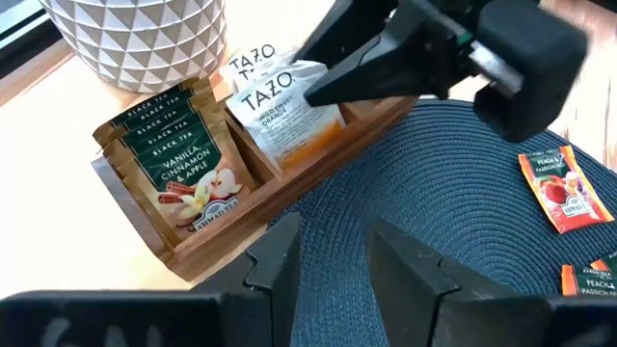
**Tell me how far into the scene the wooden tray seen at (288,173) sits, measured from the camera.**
About 8.4 inches

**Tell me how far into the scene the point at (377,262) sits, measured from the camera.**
About 3.6 inches

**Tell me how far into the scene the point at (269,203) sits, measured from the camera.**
About 8.5 inches

